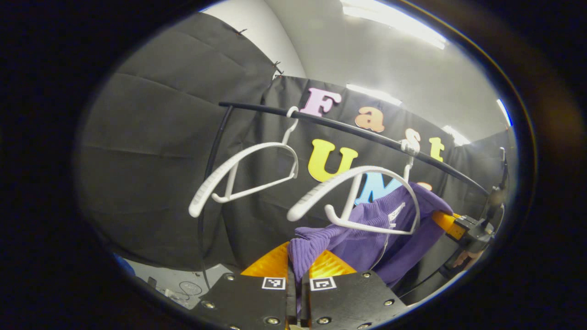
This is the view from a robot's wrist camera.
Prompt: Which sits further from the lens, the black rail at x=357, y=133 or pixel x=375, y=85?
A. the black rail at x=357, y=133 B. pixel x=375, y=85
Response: B

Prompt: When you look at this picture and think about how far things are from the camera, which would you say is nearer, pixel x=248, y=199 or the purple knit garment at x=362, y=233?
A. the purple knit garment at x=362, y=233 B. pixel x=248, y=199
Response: A

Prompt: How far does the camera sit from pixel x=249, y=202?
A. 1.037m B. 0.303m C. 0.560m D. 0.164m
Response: A

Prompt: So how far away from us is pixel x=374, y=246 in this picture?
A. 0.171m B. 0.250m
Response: A

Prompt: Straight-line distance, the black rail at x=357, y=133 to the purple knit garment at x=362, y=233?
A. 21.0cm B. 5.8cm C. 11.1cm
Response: A

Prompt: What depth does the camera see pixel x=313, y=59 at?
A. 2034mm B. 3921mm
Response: A

